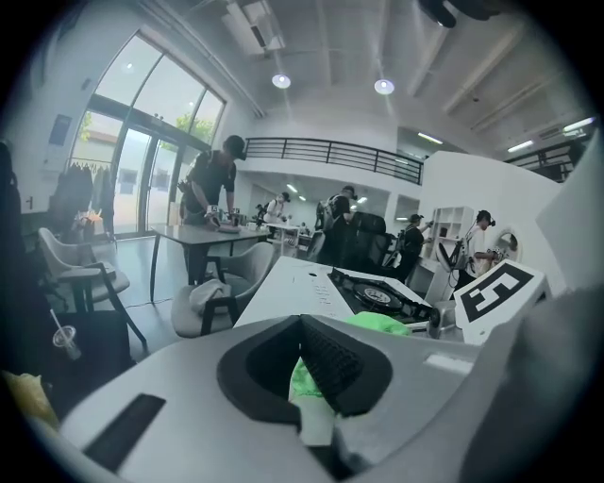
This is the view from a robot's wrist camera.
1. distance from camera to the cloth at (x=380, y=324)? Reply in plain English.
Somewhere near 0.12m.
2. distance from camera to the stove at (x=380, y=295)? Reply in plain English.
Somewhere near 0.33m.
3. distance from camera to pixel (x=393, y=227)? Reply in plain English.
Somewhere near 3.82m.
